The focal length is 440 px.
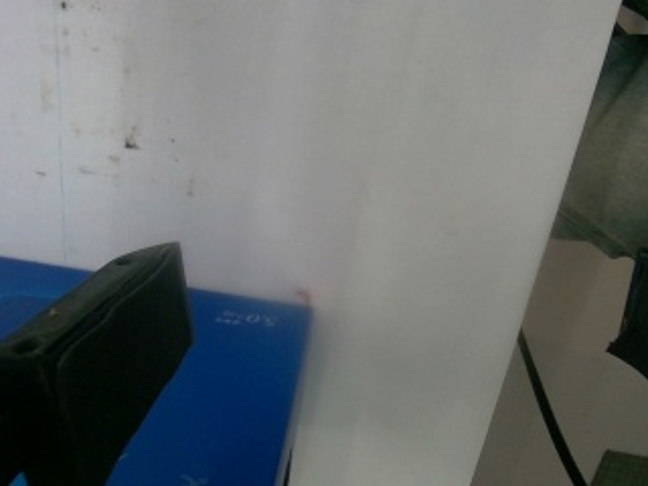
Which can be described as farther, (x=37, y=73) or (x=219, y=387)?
(x=37, y=73)

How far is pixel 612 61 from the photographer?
36.9 cm

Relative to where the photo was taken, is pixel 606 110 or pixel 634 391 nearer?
pixel 606 110

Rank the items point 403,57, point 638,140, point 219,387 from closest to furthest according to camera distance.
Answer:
1. point 219,387
2. point 403,57
3. point 638,140

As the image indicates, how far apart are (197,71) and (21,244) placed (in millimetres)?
156

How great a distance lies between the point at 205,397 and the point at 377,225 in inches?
5.28

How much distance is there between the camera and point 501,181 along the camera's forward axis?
252 mm

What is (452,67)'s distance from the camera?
0.24 m

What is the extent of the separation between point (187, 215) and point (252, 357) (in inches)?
3.90

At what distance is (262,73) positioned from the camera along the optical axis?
0.803ft

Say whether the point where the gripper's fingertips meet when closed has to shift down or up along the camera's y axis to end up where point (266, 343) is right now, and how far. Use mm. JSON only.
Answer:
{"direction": "down", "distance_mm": 46}

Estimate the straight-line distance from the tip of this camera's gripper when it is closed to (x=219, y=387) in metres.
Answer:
0.13

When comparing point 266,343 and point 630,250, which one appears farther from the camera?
point 630,250

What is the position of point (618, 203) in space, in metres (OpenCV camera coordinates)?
(0.249, -0.033, 0.351)

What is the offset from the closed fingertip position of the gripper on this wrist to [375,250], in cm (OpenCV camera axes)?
(1.3, -0.3, 15.7)

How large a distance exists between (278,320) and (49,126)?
0.17 meters

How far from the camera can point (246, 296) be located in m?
0.28

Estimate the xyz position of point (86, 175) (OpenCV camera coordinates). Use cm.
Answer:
(-13.9, -4.0, 27.0)

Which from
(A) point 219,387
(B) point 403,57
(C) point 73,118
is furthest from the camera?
(C) point 73,118

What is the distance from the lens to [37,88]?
0.26 m

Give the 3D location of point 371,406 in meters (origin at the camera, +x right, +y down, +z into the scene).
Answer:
(0.034, 0.114, 0.304)

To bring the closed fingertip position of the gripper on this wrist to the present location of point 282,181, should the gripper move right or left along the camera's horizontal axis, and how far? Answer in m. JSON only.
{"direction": "left", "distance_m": 0.043}

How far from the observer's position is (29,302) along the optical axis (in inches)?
9.42

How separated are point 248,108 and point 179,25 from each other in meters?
0.05

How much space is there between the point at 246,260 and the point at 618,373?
44.29 inches

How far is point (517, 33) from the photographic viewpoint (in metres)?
0.23

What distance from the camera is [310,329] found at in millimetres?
289
